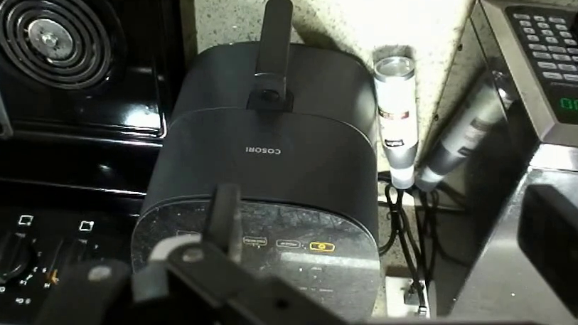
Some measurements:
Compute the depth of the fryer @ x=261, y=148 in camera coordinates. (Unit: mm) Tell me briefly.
In this image, the depth of the fryer @ x=261, y=148 is roughly 521mm.

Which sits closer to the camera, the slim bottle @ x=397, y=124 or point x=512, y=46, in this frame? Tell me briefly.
The nearer to the camera, of the slim bottle @ x=397, y=124 and point x=512, y=46, is point x=512, y=46.

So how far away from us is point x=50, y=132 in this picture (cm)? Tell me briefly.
The distance between the lens and point x=50, y=132 is 72.1cm.

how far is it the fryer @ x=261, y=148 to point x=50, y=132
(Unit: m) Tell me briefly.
Straight-line distance, the fryer @ x=261, y=148 to point x=50, y=132: 0.364m.

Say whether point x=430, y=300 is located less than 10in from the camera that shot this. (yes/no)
No

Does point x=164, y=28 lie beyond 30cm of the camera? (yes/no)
Yes

